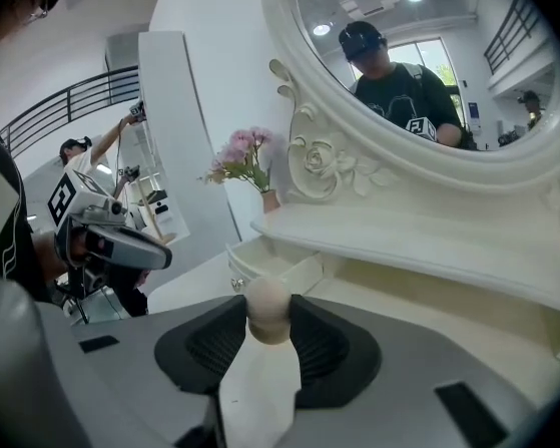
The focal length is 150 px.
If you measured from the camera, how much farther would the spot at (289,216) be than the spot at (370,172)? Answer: 82 millimeters
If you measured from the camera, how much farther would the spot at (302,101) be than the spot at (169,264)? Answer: 92 millimeters
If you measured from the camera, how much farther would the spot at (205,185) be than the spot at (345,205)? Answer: 395 millimeters
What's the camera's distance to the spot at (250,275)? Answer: 203 millimeters
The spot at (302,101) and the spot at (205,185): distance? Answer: 603 millimeters
